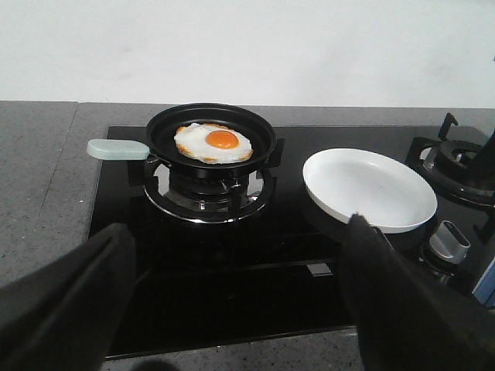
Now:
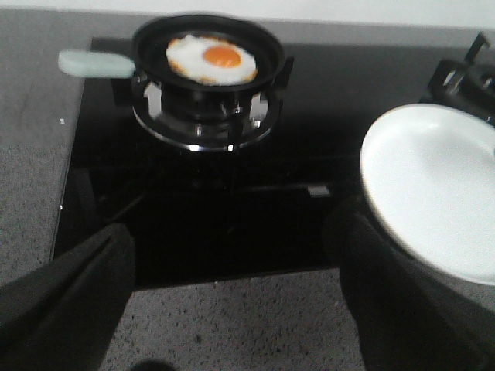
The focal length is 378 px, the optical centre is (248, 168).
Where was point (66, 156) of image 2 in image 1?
[84, 232]
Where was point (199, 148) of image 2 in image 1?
[202, 222]
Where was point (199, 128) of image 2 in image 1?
[202, 204]
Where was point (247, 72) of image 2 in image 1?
[244, 152]
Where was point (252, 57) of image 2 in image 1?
[248, 139]
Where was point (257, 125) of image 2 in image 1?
[253, 200]
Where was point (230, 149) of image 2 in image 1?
[230, 221]
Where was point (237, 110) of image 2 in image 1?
[236, 186]
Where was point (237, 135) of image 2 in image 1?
[236, 209]
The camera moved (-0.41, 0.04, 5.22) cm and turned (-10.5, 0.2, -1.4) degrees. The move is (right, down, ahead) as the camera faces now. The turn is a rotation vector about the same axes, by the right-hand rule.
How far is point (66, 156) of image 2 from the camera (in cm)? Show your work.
Match in image 1: (84, 232)
Lens distortion: small
Without the rotation = (84, 232) rotated by (10.5, -0.2, 1.4) degrees = (84, 158)
Disparity in x = 84 - 66 = 18 px
Pixels from centre = 84 - 248 = -164 px
Depth = (focal length * move right - pixels from centre * move ahead) / disparity = (378 * (-0.41) - (-164) * 5.22) / 18 = (-154.98 - (-856.08)) / 18 = 701.1 / 18 = 39.0 cm
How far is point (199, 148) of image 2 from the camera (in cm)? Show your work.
Match in image 1: (202, 222)
Lens distortion: small
Without the rotation = (202, 222) rotated by (10.5, -0.2, 1.4) degrees = (201, 151)
Disparity in y = 151 - 148 = 3 px, too small to triangulate
Depth: about 40.5 cm
